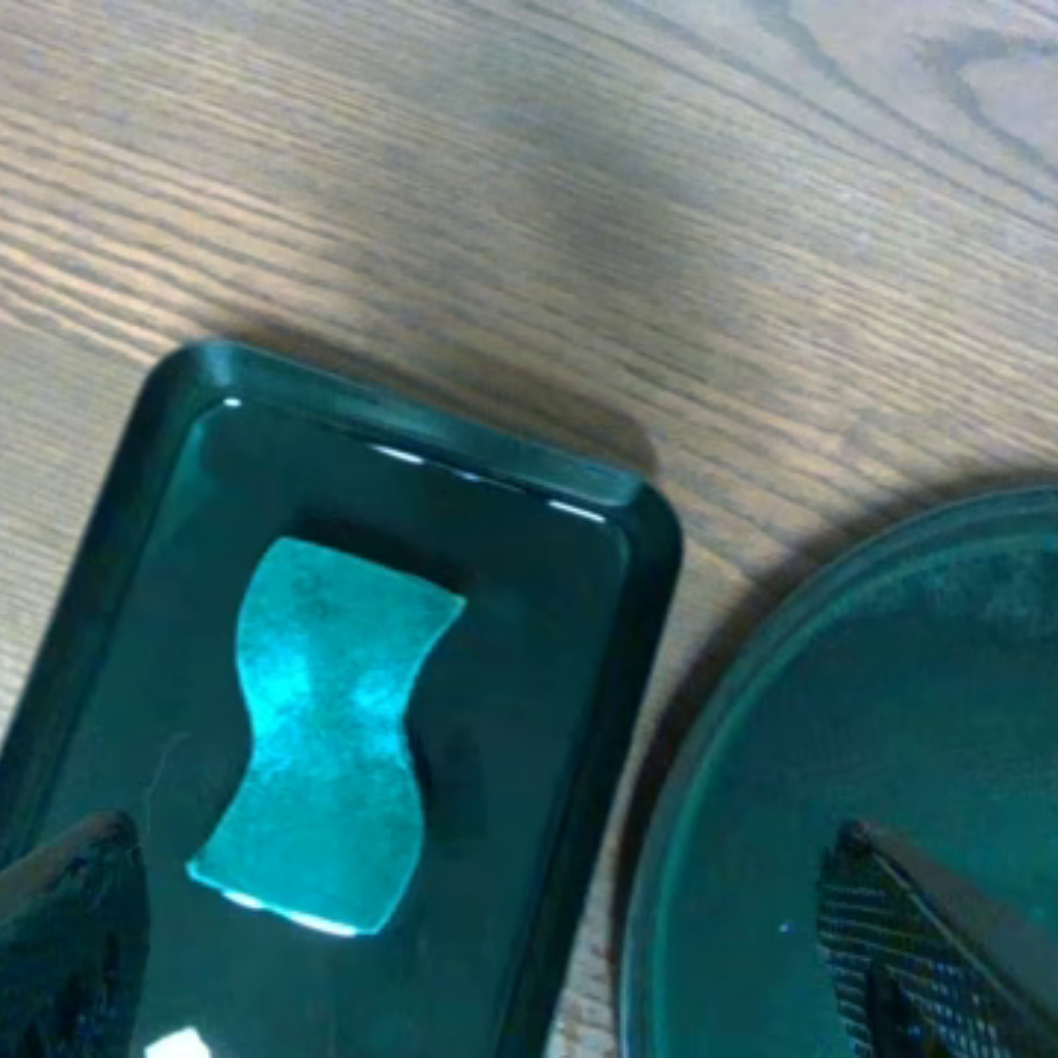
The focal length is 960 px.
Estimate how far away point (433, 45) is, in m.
0.390
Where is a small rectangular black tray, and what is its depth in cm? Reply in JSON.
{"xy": [568, 574], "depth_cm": 35.4}
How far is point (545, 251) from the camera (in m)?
0.379
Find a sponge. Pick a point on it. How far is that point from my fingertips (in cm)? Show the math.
Where the fingertips would meet: at (475, 867), depth ≈ 9.5 cm
Sponge: at (318, 733), depth ≈ 30.8 cm
Forward = object depth - fingertip depth = 30.8 - 9.5 = 21.3 cm
Right of the fingertips ≈ -5.3 cm
Down from the fingertips ≈ 3.2 cm
Total distance = √(forward² + right² + down²) = √(21.3² + (-5.3)² + 3.2²) = 22.2 cm
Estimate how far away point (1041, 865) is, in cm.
34.9
